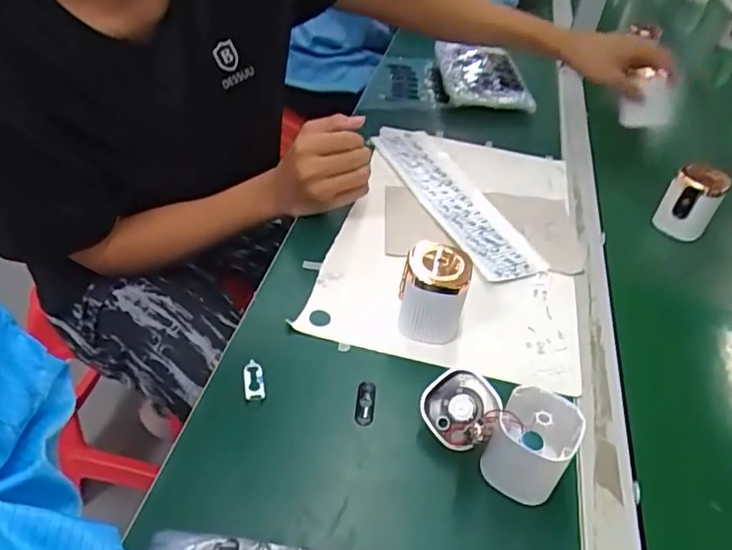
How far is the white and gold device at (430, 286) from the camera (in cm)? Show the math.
Edge pixels: (444, 244), (421, 342)
Real size ≈ 8.9 cm
Apparent size = √((444 − 421)² + (342 − 244)²) = 101 px
Focal length ≈ 590 px
Distance = focal length × real size ÷ apparent size = 590 × 8.9 ÷ 101 = 52.0 cm
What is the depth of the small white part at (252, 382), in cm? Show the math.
Edge pixels: (252, 359), (255, 400)
Real size ≈ 3.4 cm
Apparent size = √((255 − 252)² + (400 − 359)²) = 41 px
Distance = focal length × real size ÷ apparent size = 590 × 3.4 ÷ 41 = 48.9 cm
